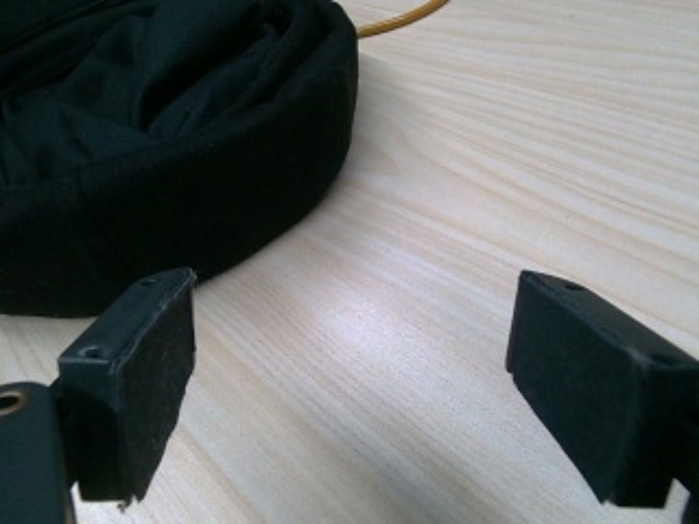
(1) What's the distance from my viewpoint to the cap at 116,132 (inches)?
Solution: about 7.1 inches
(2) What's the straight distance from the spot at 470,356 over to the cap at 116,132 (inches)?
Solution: about 6.1 inches
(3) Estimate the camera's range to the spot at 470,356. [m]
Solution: about 0.156 metres
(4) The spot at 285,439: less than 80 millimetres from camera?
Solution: nope
